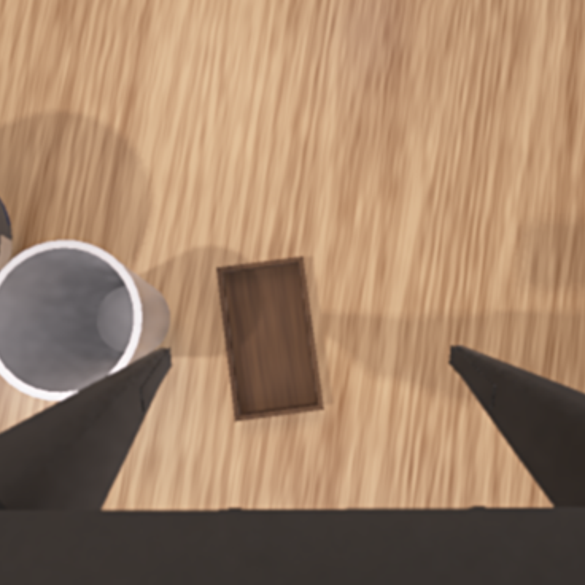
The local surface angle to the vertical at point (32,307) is 8°.
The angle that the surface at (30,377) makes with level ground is 81°.
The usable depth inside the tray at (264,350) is 0.8 cm.
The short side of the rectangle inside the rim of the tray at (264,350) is 4.9 cm.
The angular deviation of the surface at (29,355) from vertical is 8°.
